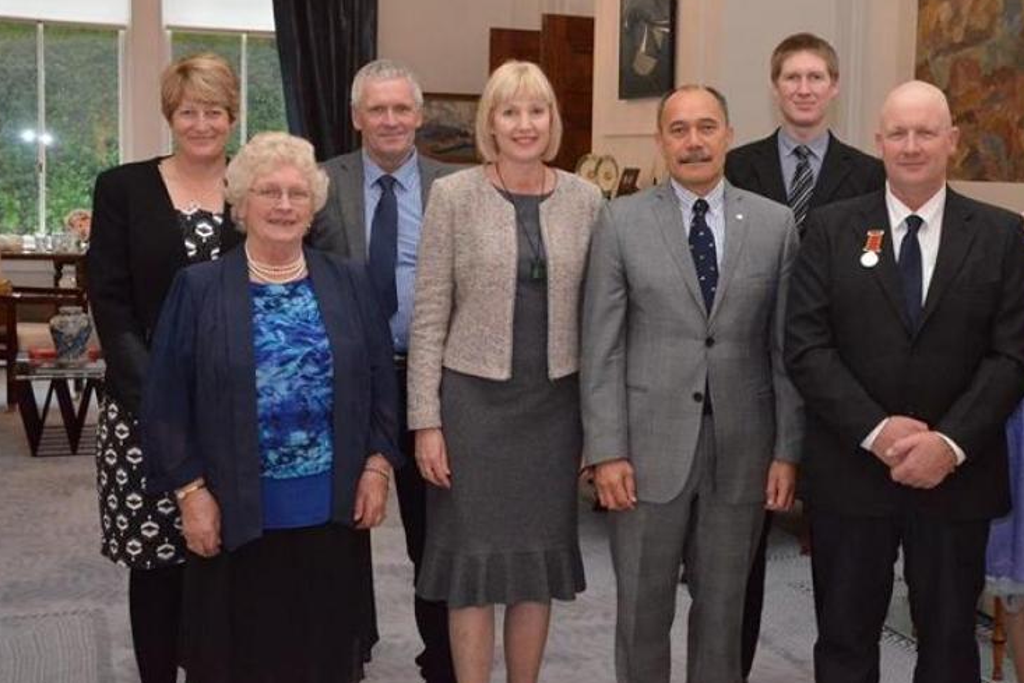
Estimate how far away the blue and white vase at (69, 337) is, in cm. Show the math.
Endpoints: (71, 307), (71, 361)
Physical size ≈ 28.1 cm
Size in the image = 361 - 307 = 54 px
Focal length ≈ 1360 px
Depth = focal length × physical size / size in the image = 1360 × 28.1 / 54 = 707.7 cm
